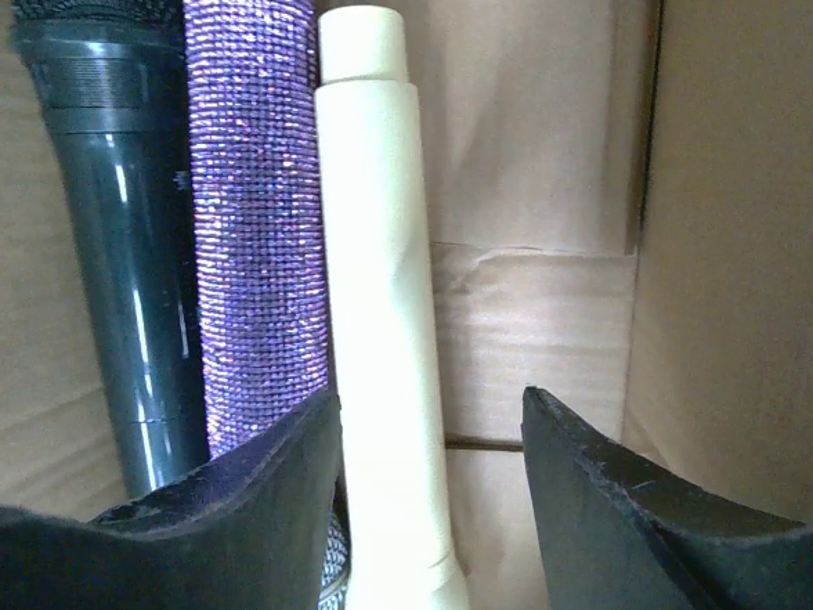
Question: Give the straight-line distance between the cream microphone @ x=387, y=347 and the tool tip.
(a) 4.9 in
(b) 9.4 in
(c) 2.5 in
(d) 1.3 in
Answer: d

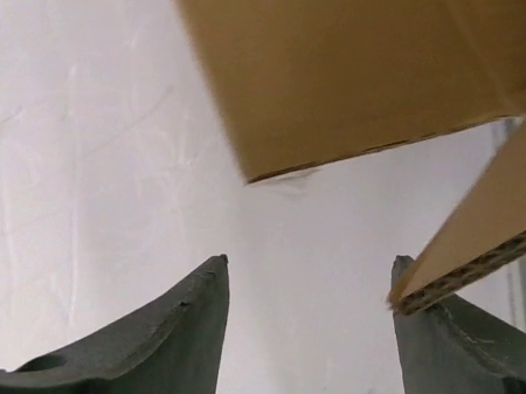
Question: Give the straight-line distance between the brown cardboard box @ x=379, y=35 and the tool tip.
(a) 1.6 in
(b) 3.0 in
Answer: b

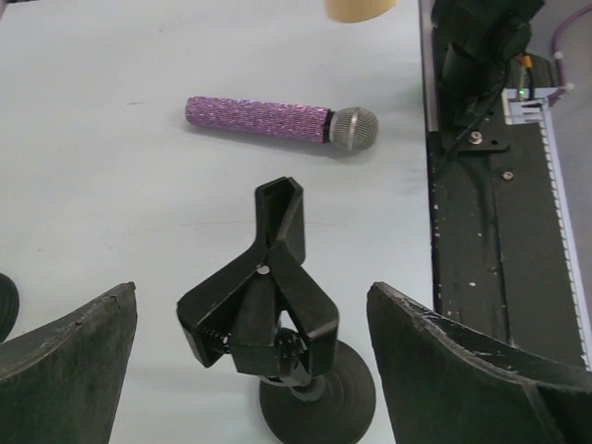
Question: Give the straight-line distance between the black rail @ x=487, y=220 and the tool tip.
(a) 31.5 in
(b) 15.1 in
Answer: b

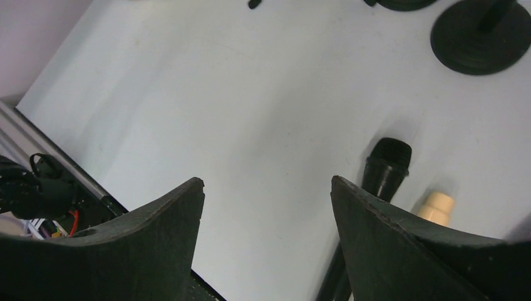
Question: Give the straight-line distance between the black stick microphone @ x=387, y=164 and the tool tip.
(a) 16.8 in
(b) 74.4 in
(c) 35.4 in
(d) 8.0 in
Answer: d

